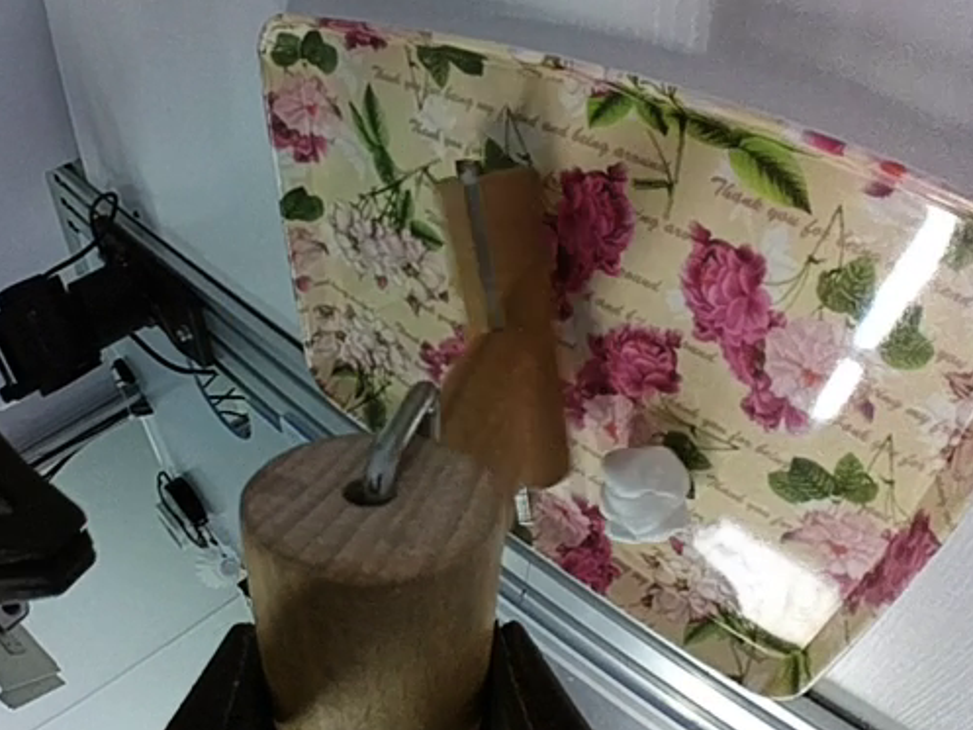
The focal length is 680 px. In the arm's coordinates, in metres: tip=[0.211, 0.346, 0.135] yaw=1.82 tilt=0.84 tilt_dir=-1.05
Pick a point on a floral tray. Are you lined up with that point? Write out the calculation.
Floral tray: at (786, 310)
Where the gripper would land if it went straight down: (759, 287)
Error right in the picture ~ 0.010 m
Error up in the picture ~ -0.002 m
Picture right, in the arm's axes = (cos(yaw), sin(yaw)) = (cos(1.82), sin(1.82)) = (-0.247, 0.969)
Picture up, in the arm's axes = (-sin(yaw), cos(yaw)) = (-0.969, -0.247)
Move = error right * picture right + error up * picture up = 0.010 * (-0.247, 0.969) + (-0.002) * (-0.969, -0.247) = (-0.001, 0.010) m
Goal = tip + move = (0.211, 0.346) + (-0.001, 0.010) = (0.210, 0.356) m
Distance to move = sqrt((-0.001)**2 + 0.010**2) = 0.010 m
Lined up (within 0.02 m)? 0.010 < 0.02, so yes
